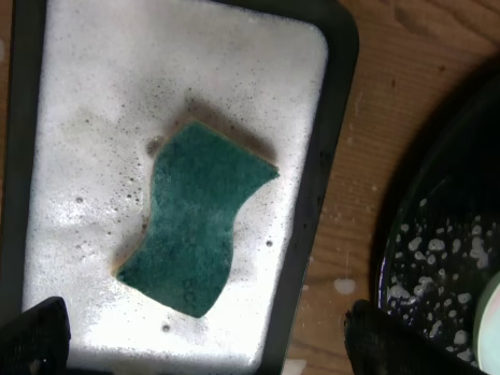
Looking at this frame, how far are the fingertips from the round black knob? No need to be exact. can't see any round black knob
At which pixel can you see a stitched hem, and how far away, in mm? stitched hem not found
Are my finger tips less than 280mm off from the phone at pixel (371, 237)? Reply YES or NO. not in frame
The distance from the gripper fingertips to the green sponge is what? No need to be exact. 131mm
